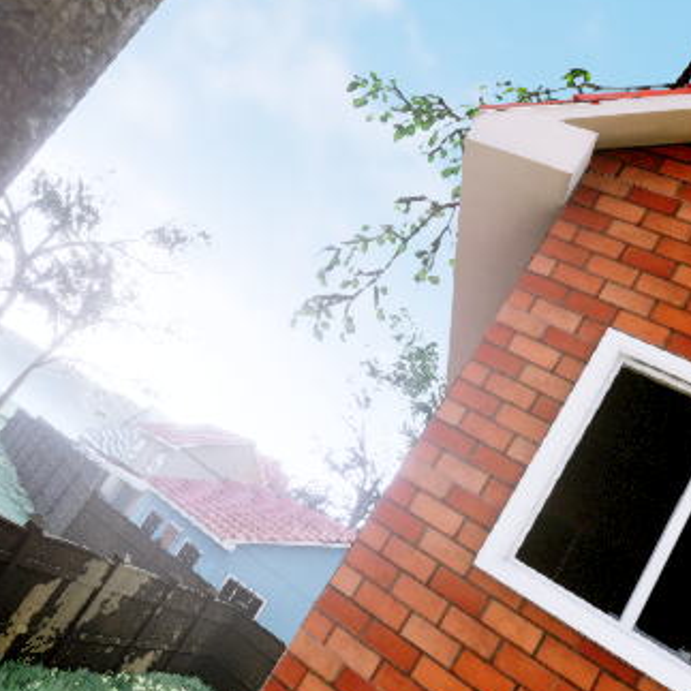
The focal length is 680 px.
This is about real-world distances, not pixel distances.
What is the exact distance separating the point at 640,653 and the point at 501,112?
9.21 ft

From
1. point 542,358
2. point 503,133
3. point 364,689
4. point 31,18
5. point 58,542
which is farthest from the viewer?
point 58,542

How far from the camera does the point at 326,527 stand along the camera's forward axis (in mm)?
28162

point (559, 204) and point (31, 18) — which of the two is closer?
point (31, 18)

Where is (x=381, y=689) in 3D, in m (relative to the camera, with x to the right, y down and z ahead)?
(0.13, 1.54, 3.19)

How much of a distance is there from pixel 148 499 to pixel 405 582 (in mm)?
31176

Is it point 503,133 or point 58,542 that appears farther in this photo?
point 58,542

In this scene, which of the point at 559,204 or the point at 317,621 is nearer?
the point at 317,621

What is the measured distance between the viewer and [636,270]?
13.0ft

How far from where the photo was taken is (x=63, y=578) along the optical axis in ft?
34.8

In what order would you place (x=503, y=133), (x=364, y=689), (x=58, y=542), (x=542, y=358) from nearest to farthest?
(x=364, y=689), (x=542, y=358), (x=503, y=133), (x=58, y=542)

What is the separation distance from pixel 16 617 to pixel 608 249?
9.93m

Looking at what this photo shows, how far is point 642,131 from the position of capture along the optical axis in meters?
4.15

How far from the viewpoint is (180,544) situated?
27.0 meters

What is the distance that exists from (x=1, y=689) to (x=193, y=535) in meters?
17.8

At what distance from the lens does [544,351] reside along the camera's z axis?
12.5 feet

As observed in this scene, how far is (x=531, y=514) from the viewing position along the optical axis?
3.47m

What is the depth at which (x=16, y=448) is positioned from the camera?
37.5 meters

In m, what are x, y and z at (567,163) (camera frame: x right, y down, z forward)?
(1.14, -0.98, 3.92)

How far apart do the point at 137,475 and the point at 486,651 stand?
4084 centimetres

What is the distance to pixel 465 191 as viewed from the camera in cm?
450

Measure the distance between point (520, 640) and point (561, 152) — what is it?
97.6 inches

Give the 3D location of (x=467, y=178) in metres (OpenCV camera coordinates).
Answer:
(0.70, -1.03, 4.37)
